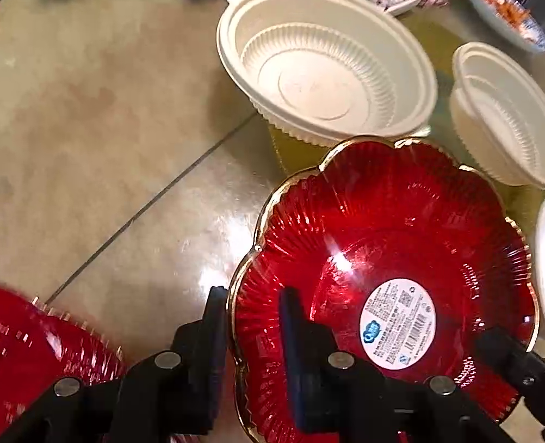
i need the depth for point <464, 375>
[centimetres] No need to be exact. 14 cm.
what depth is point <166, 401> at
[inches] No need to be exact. 3 in.
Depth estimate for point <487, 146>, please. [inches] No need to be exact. 8 in.
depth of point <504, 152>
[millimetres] 189 mm.
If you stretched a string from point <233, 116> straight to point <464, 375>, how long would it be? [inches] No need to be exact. 9 in.
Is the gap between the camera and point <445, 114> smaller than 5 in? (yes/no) No.
